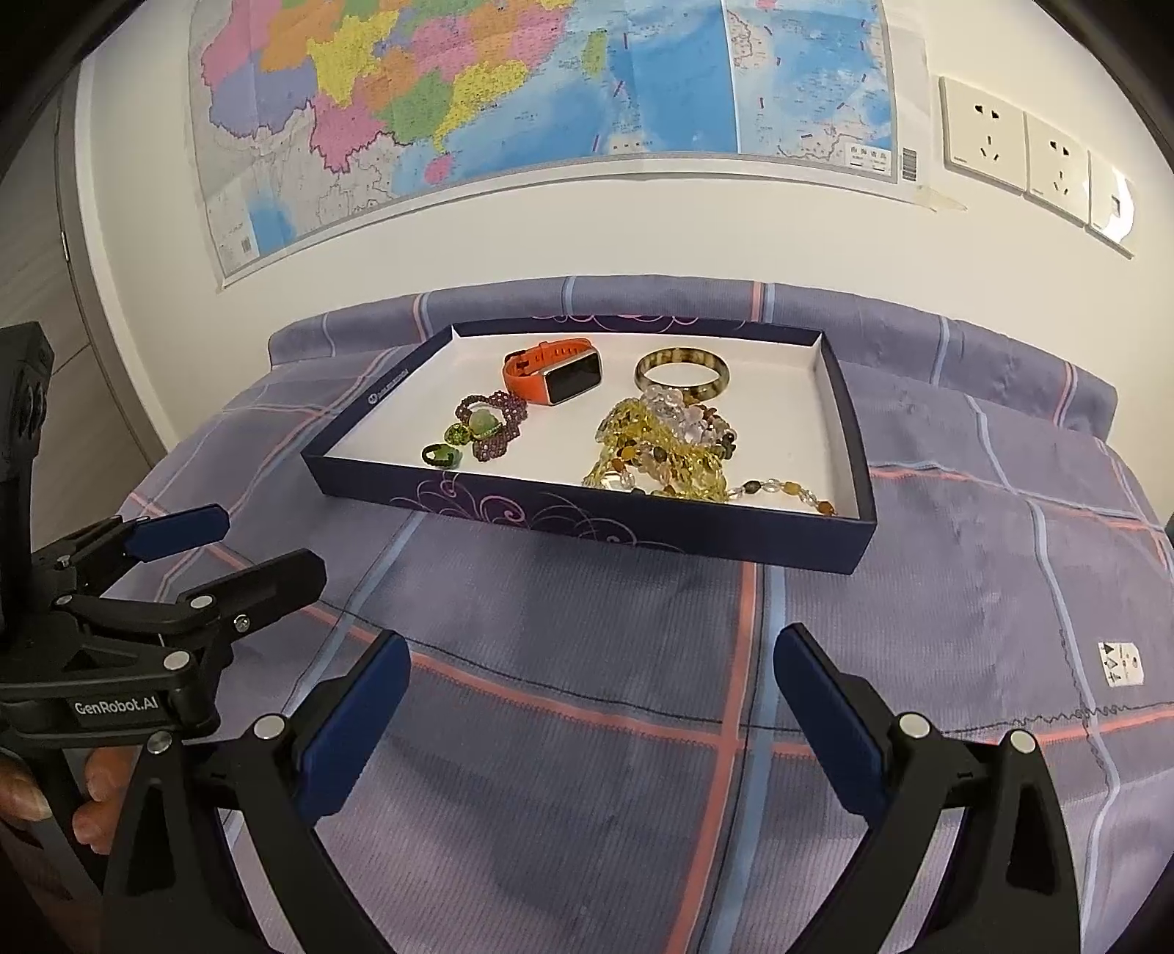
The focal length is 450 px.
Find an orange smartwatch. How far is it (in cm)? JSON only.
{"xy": [555, 371], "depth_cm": 26.4}
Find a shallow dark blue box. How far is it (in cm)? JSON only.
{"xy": [588, 518], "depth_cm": 18.5}
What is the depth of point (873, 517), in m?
0.144
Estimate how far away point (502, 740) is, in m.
0.134
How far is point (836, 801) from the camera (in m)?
0.100
